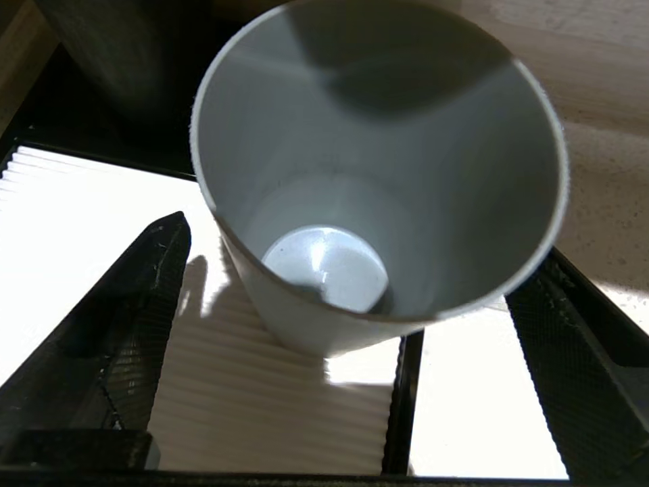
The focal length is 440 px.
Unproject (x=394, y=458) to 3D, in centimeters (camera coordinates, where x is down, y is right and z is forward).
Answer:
(8.1, 2.6, 16.4)

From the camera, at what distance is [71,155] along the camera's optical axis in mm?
205

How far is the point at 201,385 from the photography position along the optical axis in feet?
0.554

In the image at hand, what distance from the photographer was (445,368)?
24.7 cm

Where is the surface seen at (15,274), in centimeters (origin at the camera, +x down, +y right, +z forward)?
(1.3, -13.2, 17.9)

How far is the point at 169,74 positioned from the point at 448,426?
0.223 metres

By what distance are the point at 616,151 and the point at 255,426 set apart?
0.270 meters

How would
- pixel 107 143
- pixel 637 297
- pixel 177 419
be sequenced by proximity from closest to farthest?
pixel 177 419
pixel 107 143
pixel 637 297

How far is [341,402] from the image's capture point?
6.73 inches

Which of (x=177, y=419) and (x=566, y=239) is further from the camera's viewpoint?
(x=566, y=239)

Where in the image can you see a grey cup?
[303,324]

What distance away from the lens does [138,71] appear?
0.174 metres

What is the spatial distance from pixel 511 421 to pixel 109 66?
264 mm

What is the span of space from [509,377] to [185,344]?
18.5 cm

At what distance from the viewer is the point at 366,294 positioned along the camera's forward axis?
0.179 m

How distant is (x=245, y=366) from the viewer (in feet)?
0.567

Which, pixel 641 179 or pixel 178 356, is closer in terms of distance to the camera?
pixel 178 356

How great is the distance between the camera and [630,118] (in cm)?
26.4
